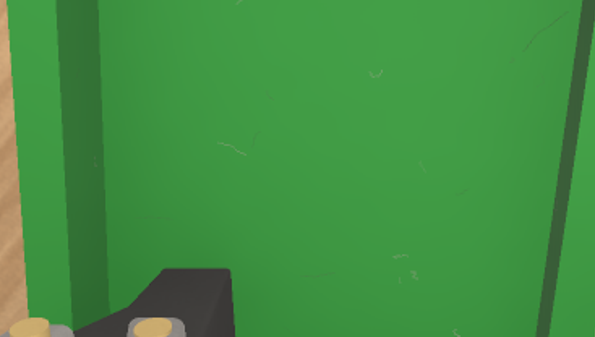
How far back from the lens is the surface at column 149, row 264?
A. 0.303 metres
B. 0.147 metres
B
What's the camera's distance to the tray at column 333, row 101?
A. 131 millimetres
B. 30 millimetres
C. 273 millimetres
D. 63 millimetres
A
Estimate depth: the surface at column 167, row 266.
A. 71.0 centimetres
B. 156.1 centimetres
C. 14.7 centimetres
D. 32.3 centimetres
C
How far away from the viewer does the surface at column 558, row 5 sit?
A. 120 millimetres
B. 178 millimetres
A
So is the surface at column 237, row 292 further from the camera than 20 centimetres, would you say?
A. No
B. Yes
A
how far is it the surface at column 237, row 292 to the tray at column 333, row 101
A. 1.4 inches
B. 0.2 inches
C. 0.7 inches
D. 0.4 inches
A
